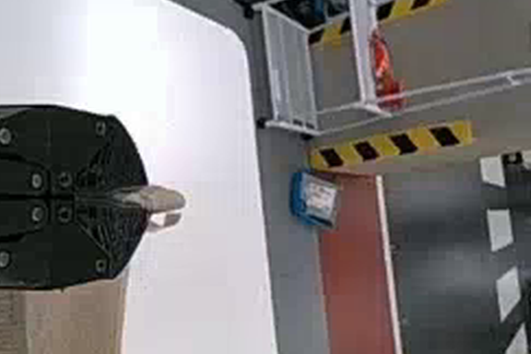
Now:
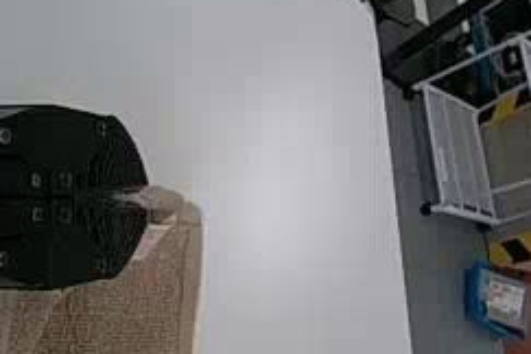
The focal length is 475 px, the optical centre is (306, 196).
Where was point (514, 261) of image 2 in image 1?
[329, 165]
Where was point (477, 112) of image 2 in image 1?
[308, 34]
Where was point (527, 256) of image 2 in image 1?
[340, 162]
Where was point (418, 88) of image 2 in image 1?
[258, 8]
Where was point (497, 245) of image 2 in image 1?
[316, 152]
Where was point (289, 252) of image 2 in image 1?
[203, 226]
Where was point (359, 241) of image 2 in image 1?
[239, 212]
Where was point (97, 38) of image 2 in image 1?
[90, 112]
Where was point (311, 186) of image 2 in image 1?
[212, 183]
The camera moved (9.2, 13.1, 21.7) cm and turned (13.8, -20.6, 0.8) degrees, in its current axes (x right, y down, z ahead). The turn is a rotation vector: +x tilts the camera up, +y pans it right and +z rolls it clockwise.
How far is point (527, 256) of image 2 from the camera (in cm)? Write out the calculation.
Match in image 1: (340, 162)
Lens distortion: small
Without the rotation = (340, 162) rotated by (-13.8, 20.6, -0.8) degrees = (527, 279)
Parallax in y = 279 - 256 = 23 px
Pixels from centre = 279 - 196 = 83 px
Depth = (focal length × move down - pixels from centre × move ahead) / parallax = (475 × 13.1 - 83 × 21.7) / 23 = (6222.5 - 1801.1) / 23 = 4421.4 / 23 = 192.2 cm
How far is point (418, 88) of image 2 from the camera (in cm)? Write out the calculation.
Match in image 1: (258, 8)
Lens distortion: small
Without the rotation = (258, 8) rotated by (-13.8, 20.6, -0.8) degrees = (428, 128)
Parallax in y = 128 - 88 = 40 px
Pixels from centre = 128 - 196 = -68 px
Depth = (focal length × move down - pixels from centre × move ahead) / parallax = (475 × 13.1 - (-68) × 21.7) / 40 = (6222.5 - (-1475.6)) / 40 = 7698.1 / 40 = 192.5 cm
